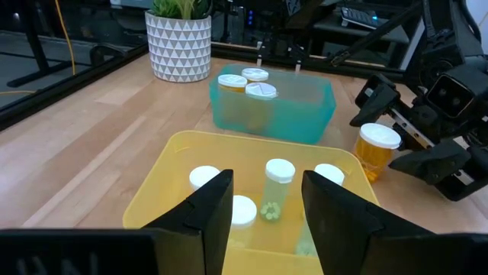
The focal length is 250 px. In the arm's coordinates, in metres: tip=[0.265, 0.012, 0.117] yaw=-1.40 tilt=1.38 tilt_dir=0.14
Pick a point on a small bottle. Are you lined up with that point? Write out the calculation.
Small bottle: pixel (280, 168)
Going straight down, the gripper lands: below the image
Offset right in the image ≈ 0.029 m
Offset up in the image ≈ 0.097 m
Image right, in the arm's axes = (cos(yaw), sin(yaw)) = (cos(-1.40), sin(-1.40)) = (0.170, -0.985)
Image up, in the arm's axes = (-sin(yaw), cos(yaw)) = (0.985, 0.170)
Move = offset right · image right + offset up · image up = 0.029 · (0.170, -0.985) + 0.097 · (0.985, 0.170) = (0.100, -0.012) m
Goal = tip + move = (0.265, 0.012) + (0.100, -0.012) = (0.365, 0.000) m
Distance to move = √(0.100² + (-0.012)²) = 0.101 m
Lined up (within 0.02 m)? 0.101 ≥ 0.02, so no
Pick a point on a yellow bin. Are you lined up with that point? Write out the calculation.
Yellow bin: pixel (195, 149)
Going straight down, the gripper lands: below the image
Offset right in the image ≈ -0.055 m
Offset up in the image ≈ 0.136 m
Image right, in the arm's axes = (cos(yaw), sin(yaw)) = (cos(-1.40), sin(-1.40)) = (0.170, -0.985)
Image up, in the arm's axes = (-sin(yaw), cos(yaw)) = (0.985, 0.170)
Move = offset right · image right + offset up · image up = -0.055 · (0.170, -0.985) + 0.136 · (0.985, 0.170) = (0.125, 0.077) m
Goal = tip + move = (0.265, 0.012) + (0.125, 0.077) = (0.390, 0.089) m
Distance to move = √(0.125² + 0.077²) = 0.147 m
Lined up (within 0.02 m)? 0.147 ≥ 0.02, so no
